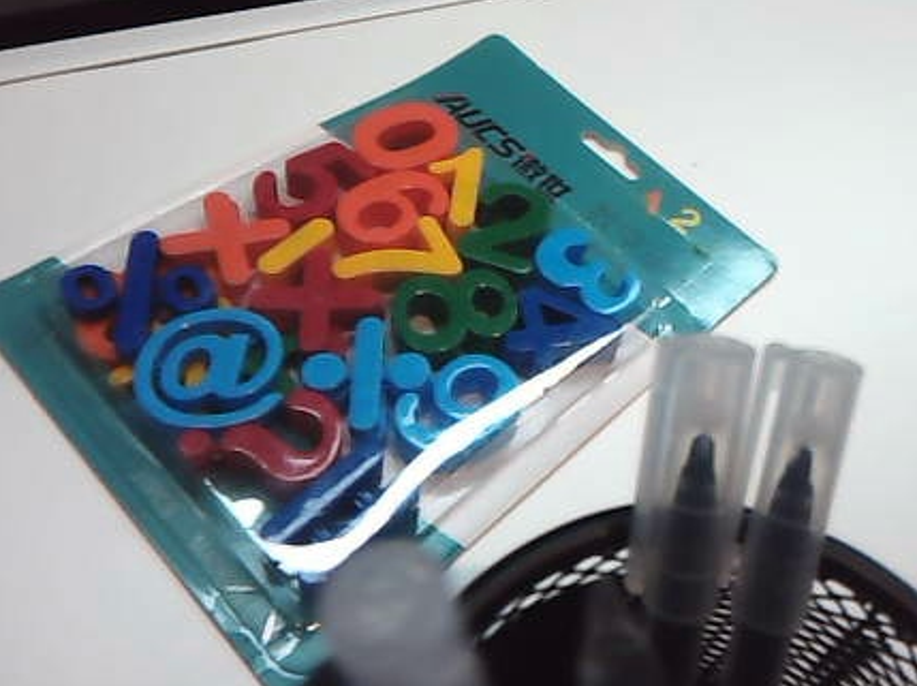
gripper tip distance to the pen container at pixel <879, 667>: 70 mm.
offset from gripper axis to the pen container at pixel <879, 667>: 49 mm right / 42 mm down.
